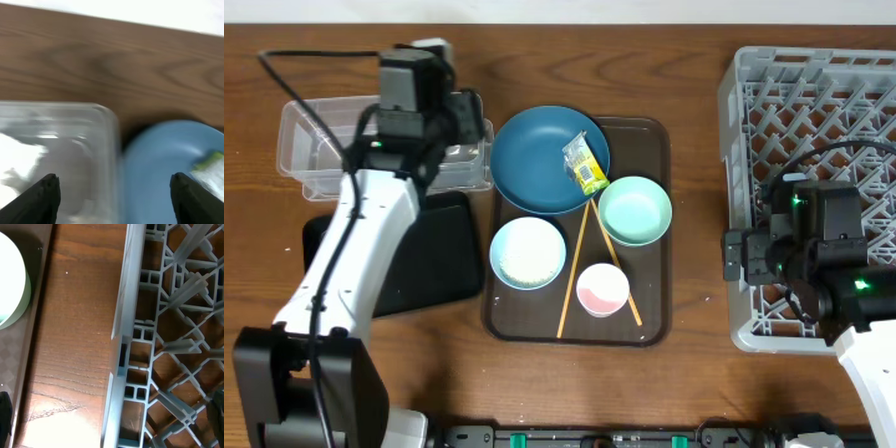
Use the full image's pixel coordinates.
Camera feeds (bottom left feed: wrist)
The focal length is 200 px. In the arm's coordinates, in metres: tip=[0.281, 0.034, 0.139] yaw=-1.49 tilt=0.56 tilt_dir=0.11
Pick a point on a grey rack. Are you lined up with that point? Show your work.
Grey rack: pixel (208, 336)
Going straight down, the gripper lands at: (108, 392)
Offset right in the picture ≈ 0.121 m
Offset up in the picture ≈ 0.053 m
Picture right, in the arm's axes = (cos(yaw), sin(yaw)) = (cos(-1.49), sin(-1.49)) = (0.081, -0.997)
Picture up, in the arm's axes = (-sin(yaw), cos(yaw)) = (0.997, 0.081)
Move = offset right × picture right + offset up × picture up = 0.121 × (0.081, -0.997) + 0.053 × (0.997, 0.081) = (0.063, -0.116) m
New position = tip + move = (0.281, 0.034) + (0.063, -0.116) = (0.344, -0.082) m
Distance to move = √(0.063² + (-0.116)²) = 0.132 m
Lined up (within 0.02 m)? 0.132 ≥ 0.02, so no
